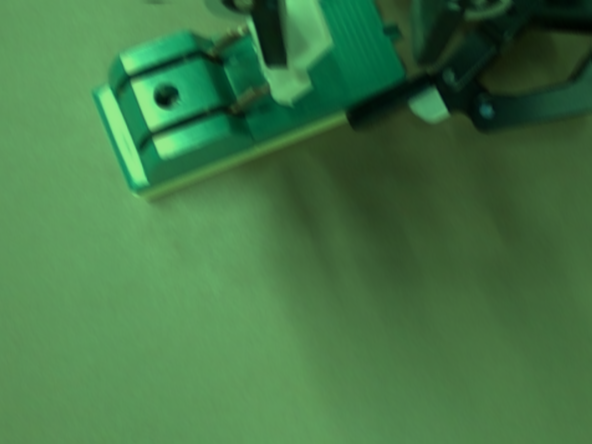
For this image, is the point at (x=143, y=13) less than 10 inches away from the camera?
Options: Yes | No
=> Yes
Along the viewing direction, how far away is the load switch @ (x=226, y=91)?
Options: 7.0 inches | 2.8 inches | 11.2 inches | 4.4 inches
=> 7.0 inches
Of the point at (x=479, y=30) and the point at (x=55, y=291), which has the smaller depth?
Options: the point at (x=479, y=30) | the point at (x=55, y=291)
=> the point at (x=479, y=30)
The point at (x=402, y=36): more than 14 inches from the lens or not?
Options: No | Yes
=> No
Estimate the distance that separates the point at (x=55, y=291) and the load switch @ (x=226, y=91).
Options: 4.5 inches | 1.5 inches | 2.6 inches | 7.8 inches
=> 4.5 inches
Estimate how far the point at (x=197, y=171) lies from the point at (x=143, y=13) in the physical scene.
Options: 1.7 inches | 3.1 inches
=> 3.1 inches
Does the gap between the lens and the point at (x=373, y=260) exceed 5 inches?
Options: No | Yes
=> Yes
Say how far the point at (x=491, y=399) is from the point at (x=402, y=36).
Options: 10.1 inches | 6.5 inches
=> 6.5 inches
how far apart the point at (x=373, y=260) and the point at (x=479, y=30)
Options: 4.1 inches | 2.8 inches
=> 4.1 inches
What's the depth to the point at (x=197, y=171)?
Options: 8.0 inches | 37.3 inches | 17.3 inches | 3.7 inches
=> 8.0 inches
